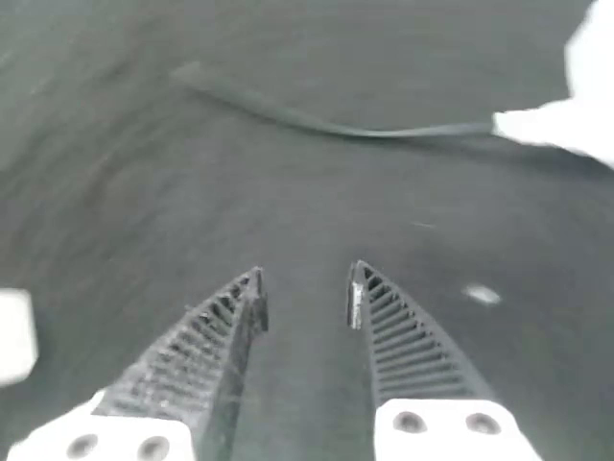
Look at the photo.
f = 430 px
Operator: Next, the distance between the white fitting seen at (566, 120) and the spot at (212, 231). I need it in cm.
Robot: Estimated: 13.8 cm.
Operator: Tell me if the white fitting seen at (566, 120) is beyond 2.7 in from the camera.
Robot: yep
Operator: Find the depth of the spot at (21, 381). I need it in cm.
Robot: About 16.2 cm from the camera.
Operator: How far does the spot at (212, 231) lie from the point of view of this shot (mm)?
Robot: About 170 mm from the camera.
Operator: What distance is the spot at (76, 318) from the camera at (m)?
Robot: Maybe 0.166 m.
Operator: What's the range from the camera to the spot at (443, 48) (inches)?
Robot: About 7.2 in from the camera.
